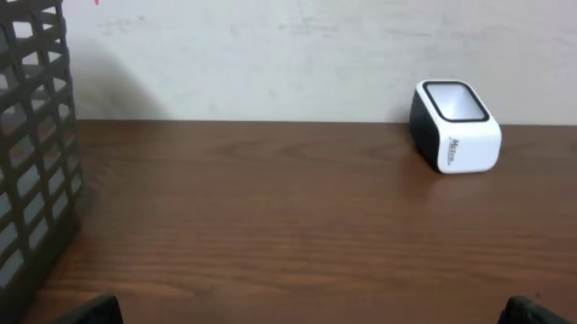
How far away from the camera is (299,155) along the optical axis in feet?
1.713

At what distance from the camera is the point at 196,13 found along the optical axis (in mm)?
545

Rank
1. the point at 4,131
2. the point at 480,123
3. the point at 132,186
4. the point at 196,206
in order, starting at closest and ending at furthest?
1. the point at 4,131
2. the point at 196,206
3. the point at 132,186
4. the point at 480,123

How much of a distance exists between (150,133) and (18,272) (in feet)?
1.018

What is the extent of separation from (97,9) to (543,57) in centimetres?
65.8

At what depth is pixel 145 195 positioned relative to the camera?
0.432 m

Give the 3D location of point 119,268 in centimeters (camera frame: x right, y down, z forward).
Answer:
(-14.3, 9.1, 33.6)

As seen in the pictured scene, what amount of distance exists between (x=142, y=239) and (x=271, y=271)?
0.127 m

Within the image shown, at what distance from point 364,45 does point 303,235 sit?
325 millimetres

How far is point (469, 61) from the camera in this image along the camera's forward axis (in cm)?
59.5

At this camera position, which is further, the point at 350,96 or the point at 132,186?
the point at 350,96

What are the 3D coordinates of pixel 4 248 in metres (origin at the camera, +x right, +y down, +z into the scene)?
(-0.180, 0.055, 0.255)

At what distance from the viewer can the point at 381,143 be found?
560 mm

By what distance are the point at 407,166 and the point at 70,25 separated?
48.6 centimetres

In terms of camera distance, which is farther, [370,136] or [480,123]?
[370,136]

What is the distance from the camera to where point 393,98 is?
2.023ft

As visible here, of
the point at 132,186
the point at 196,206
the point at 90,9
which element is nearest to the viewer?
the point at 196,206

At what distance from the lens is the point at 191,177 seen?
466 mm

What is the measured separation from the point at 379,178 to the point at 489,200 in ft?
0.425

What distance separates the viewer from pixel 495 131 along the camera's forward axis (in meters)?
0.476

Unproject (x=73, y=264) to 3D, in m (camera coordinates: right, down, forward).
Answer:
(-0.183, 0.087, 0.339)

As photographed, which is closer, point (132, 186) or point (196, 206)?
point (196, 206)

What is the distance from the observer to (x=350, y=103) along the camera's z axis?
2.020 ft
